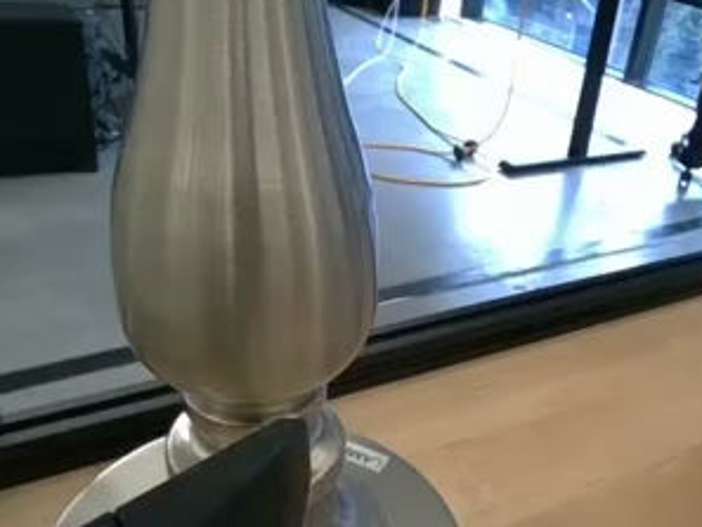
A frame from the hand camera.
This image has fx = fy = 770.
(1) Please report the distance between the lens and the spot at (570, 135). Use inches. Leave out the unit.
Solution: 131.9
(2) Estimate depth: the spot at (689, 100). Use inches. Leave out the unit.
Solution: 142.7
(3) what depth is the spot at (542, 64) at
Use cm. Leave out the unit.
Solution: 420.0
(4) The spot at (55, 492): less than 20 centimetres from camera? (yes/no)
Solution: no
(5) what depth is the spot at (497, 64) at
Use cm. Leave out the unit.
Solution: 424.0
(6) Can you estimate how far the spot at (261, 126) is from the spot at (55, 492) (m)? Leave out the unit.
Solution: 0.209
